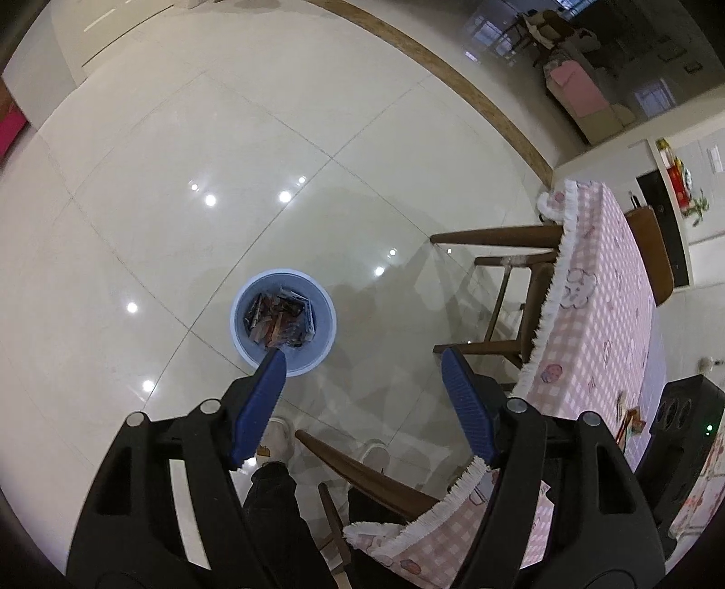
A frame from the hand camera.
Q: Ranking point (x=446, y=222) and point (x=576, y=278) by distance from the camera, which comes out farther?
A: point (x=446, y=222)
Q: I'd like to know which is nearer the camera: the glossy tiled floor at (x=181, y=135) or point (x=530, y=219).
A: the glossy tiled floor at (x=181, y=135)
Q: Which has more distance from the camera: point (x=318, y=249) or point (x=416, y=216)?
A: point (x=416, y=216)
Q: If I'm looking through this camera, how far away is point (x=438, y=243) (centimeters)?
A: 104.8 cm
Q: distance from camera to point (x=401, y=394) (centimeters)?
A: 94.0 cm
